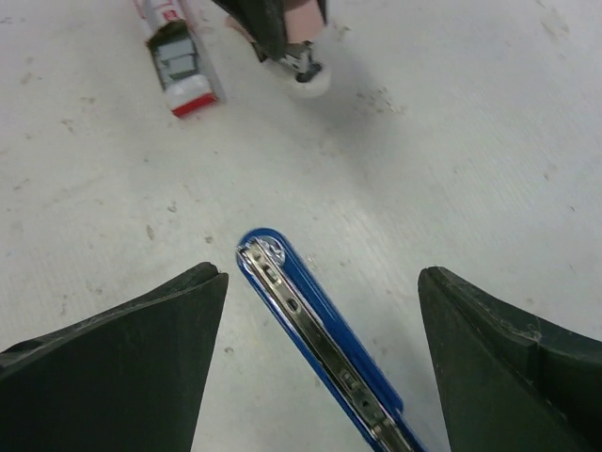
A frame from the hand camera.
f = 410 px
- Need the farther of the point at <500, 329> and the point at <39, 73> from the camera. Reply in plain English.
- The point at <39, 73> is further away.
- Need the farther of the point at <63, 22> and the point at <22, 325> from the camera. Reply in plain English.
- The point at <63, 22> is further away.
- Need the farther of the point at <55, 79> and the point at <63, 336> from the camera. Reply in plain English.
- The point at <55, 79> is further away.
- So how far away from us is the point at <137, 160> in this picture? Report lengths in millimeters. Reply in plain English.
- It's roughly 317mm from the lens.
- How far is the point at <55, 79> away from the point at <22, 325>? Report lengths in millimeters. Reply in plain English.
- Around 194mm, point to point.
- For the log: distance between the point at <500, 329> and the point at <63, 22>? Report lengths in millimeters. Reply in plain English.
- Close to 410mm.
